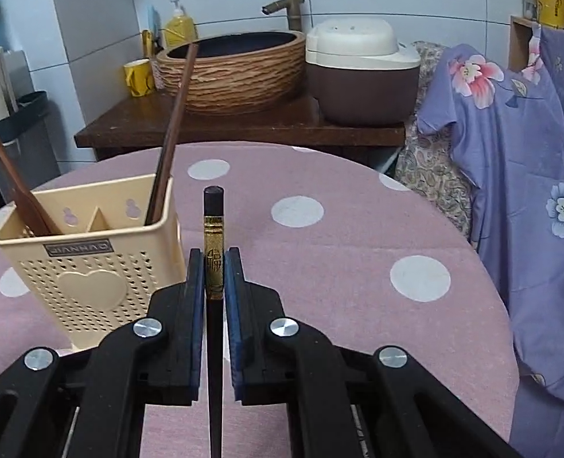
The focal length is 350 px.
The distance from the camera to the spot at pixel (x=161, y=363) comes out to 7.3 centimeters.
Of the spot at pixel (x=472, y=262) and the spot at pixel (x=126, y=312), the camera is closer to the spot at pixel (x=126, y=312).
The camera depth at the spot at pixel (x=489, y=179) is 61.3 centimeters.
Measured from the camera, the closer of the spot at pixel (x=456, y=354) and the spot at pixel (x=298, y=250) is the spot at pixel (x=456, y=354).
The spot at pixel (x=128, y=67) is at a depth of 92.2 centimeters.
distance from the spot at pixel (x=161, y=363) to the spot at pixel (x=456, y=354) is roughly 30.7 centimeters
